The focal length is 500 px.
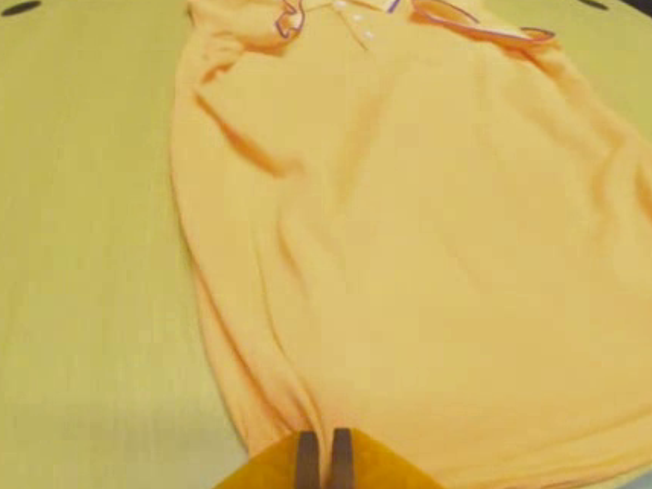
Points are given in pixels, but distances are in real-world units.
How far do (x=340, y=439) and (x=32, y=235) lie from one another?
18.8 cm

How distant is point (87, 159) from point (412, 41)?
11.76 inches

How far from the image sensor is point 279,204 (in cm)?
24.2

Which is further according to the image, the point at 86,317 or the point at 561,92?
the point at 561,92

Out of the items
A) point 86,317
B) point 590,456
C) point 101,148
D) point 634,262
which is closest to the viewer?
point 590,456

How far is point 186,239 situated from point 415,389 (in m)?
0.125

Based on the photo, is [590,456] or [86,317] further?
[86,317]

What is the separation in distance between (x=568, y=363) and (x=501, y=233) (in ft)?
0.277

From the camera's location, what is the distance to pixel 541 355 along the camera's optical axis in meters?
0.187

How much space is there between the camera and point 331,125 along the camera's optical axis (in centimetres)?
29.5

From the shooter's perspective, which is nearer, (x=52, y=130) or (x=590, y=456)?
(x=590, y=456)

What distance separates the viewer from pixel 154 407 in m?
0.163

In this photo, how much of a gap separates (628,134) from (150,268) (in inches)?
13.13

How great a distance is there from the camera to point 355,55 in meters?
0.373

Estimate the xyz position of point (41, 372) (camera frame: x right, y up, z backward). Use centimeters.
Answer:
(-11.3, -6.0, -16.6)

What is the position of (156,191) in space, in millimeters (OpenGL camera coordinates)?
(-90, 31, -245)

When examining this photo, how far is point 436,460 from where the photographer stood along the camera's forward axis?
6.04 inches

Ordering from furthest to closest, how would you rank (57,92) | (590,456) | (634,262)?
(57,92)
(634,262)
(590,456)

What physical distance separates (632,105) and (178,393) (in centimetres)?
43.0

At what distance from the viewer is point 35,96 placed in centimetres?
31.8

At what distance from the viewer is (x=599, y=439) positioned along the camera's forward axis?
158 mm

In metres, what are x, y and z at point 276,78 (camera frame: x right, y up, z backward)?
(-0.036, 0.138, -0.337)

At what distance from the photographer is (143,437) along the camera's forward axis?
153 mm
